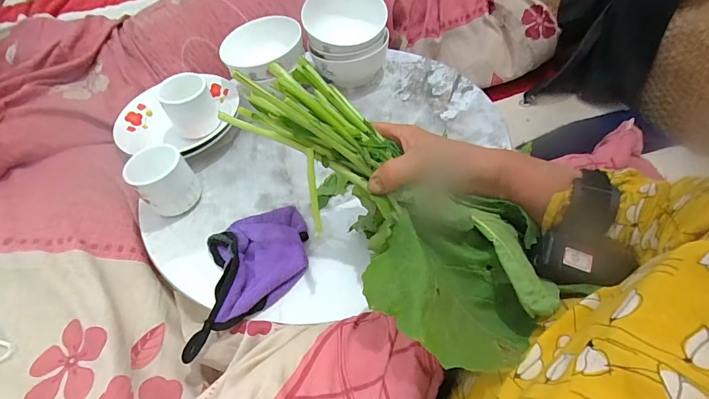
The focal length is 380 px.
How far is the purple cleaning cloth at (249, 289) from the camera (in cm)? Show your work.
Edges: (293, 206), (185, 363)
Real span ≈ 20.5 cm
Apparent span = √((293 − 185)² + (363 − 206)²) = 191 px
Depth = focal length × real span ÷ apparent span = 380 × 20.5 ÷ 191 = 40.8 cm
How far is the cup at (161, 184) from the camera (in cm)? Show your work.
Edges: (138, 151), (191, 209)
Real span ≈ 9.4 cm
Apparent span = √((191 − 138)² + (209 − 151)²) = 79 px
Depth = focal length × real span ÷ apparent span = 380 × 9.4 ÷ 79 = 45.2 cm
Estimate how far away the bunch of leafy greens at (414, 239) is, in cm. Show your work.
Edges: (235, 70), (545, 316)
Real span ≈ 33.5 cm
Apparent span = √((545 − 235)² + (316 − 70)²) = 396 px
Depth = focal length × real span ÷ apparent span = 380 × 33.5 ÷ 396 = 32.1 cm
